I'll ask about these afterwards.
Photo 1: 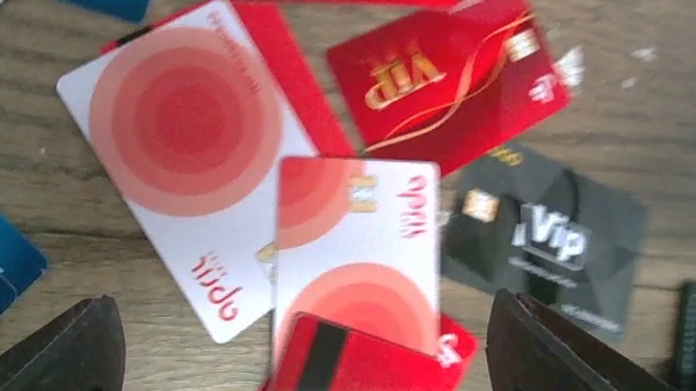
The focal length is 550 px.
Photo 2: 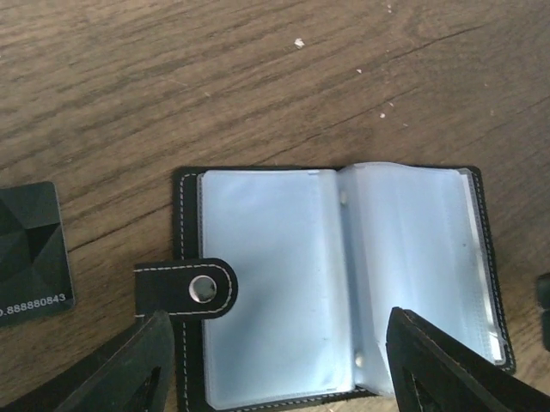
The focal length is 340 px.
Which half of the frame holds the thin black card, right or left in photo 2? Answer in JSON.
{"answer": "left"}

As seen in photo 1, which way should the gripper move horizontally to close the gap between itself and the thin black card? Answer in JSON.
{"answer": "right"}

